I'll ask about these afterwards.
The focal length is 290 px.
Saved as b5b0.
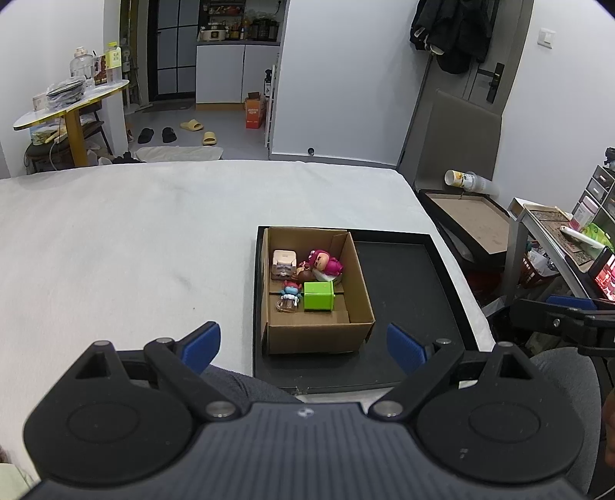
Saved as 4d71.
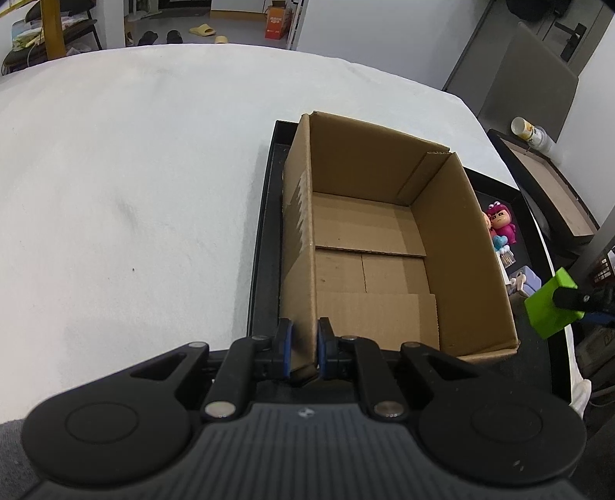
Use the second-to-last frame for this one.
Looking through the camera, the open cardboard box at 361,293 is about 453 mm away.
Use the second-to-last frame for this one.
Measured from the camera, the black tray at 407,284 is 591 mm away.
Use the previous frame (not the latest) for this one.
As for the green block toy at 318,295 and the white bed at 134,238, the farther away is the white bed.
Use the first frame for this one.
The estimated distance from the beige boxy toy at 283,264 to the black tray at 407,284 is 278 mm.
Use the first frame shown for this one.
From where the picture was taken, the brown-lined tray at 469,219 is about 877 mm away.
